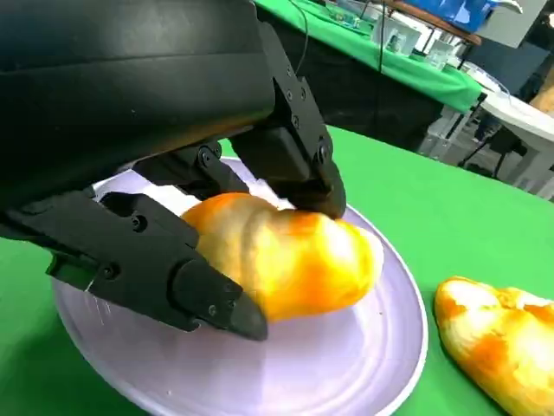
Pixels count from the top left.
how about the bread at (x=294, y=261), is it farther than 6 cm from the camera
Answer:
yep
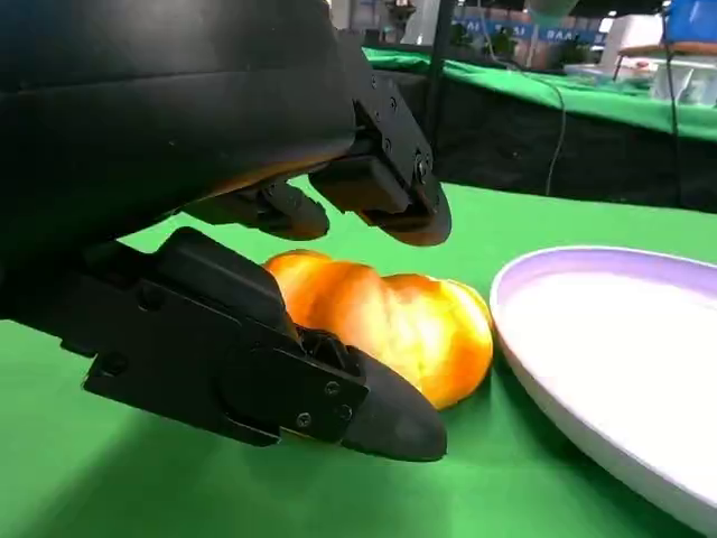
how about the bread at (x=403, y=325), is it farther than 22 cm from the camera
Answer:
nope
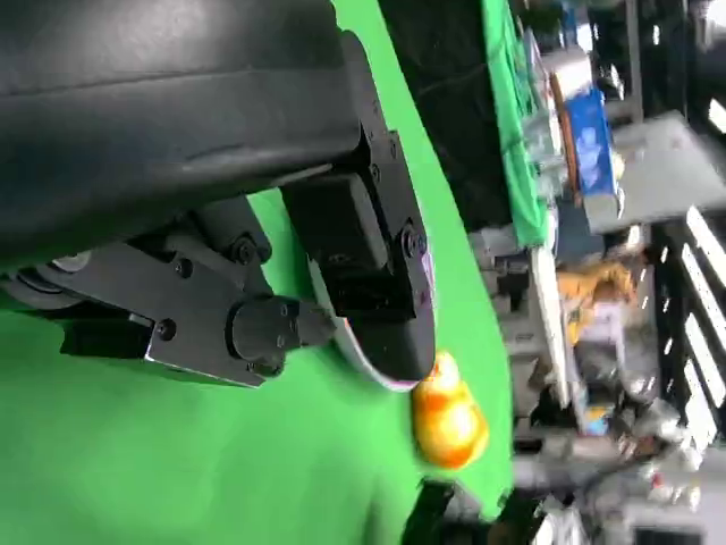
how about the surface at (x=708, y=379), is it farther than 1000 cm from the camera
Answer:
nope
